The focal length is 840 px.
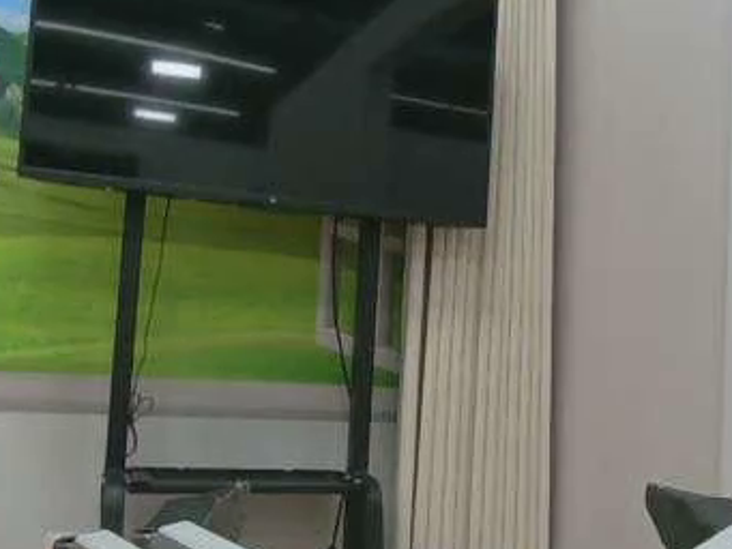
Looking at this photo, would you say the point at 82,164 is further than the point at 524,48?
No

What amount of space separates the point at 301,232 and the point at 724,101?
95.4 cm

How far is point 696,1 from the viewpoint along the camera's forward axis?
160.4cm

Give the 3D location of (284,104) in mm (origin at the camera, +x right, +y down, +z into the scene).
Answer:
(-165, -347, 1746)

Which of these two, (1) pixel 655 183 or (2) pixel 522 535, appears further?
(2) pixel 522 535

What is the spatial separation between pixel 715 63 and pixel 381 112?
672 millimetres

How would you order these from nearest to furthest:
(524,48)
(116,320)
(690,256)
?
(690,256)
(116,320)
(524,48)

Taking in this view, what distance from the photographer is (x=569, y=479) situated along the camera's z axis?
1.896m

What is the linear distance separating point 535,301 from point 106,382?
98.2 cm

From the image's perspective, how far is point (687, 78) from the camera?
160.6cm

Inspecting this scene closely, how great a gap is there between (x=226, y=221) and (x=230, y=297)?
0.559 ft

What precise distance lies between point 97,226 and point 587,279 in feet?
3.582

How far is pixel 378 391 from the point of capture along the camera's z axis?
1976 mm

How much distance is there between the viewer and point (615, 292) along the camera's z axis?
178.7 centimetres

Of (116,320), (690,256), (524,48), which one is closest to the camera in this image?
(690,256)

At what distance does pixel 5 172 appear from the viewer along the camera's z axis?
5.971ft

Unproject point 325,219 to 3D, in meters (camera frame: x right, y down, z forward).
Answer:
(-0.093, -0.126, 1.990)

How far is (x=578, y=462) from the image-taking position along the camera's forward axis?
73.36 inches

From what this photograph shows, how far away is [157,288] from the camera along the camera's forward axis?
1.884 metres

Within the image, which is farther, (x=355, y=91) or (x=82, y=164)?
(x=355, y=91)

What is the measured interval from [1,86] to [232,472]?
96.3 cm

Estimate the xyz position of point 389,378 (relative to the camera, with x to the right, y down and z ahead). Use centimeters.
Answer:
(5.8, 25.1, 199.8)

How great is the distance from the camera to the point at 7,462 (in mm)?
1778
